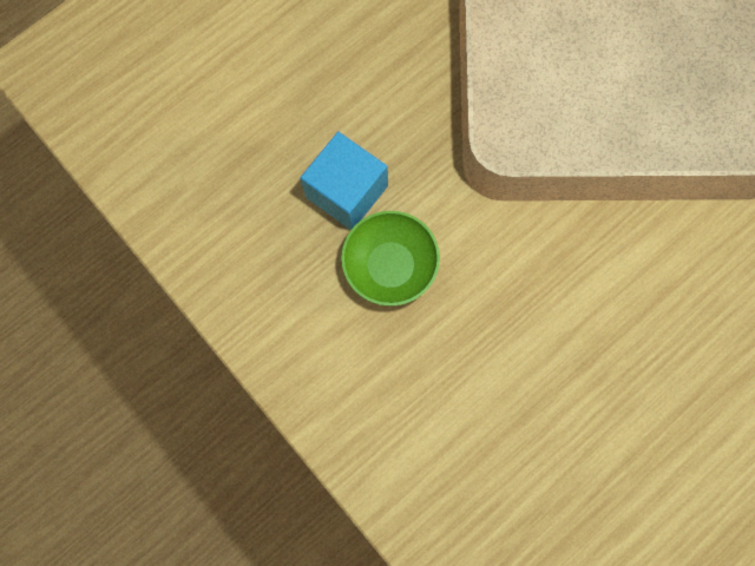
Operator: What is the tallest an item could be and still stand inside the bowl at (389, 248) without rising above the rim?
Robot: 2.4 cm.
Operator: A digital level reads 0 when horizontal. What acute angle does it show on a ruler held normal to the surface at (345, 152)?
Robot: 90°.
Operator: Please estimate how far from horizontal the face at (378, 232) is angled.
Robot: 43°.
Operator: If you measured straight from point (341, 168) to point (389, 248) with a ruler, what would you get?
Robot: 8.3 cm.
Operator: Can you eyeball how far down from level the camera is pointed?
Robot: 77°.
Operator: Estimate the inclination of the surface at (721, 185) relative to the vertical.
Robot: 0°.
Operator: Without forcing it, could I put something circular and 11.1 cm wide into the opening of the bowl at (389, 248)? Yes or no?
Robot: No.
